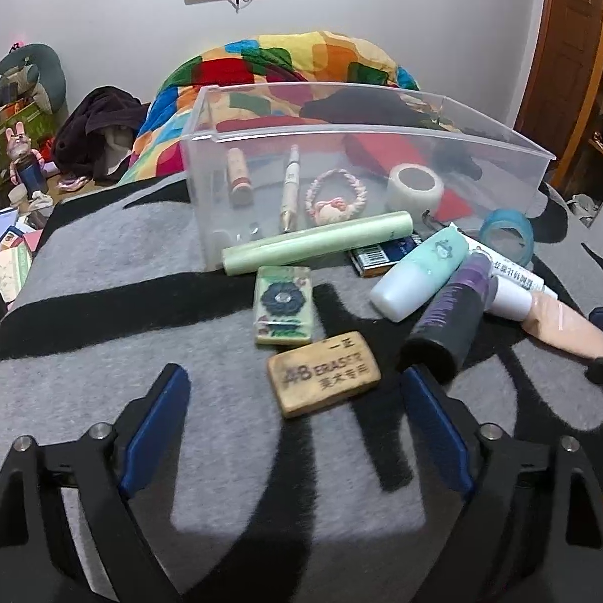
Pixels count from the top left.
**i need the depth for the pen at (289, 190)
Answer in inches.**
~5.7 inches

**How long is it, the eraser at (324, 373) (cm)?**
~4.1 centimeters

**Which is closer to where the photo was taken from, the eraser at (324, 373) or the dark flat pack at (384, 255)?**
the eraser

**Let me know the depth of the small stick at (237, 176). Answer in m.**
~0.131 meters

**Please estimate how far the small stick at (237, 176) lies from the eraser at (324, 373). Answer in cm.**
~9.2 centimeters

